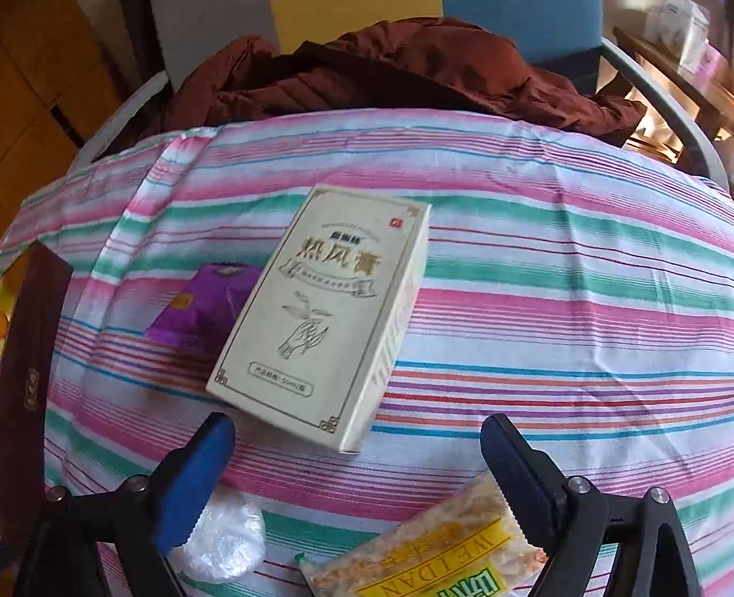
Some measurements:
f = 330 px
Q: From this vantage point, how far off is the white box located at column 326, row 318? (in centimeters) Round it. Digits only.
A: 10
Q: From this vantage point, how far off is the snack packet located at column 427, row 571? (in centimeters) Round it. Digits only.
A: 8
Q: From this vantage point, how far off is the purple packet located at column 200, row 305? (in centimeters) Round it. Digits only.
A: 13
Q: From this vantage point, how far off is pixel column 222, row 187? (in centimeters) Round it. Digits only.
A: 22
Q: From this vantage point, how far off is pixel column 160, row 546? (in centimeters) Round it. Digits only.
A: 5
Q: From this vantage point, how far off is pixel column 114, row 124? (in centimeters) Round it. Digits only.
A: 53
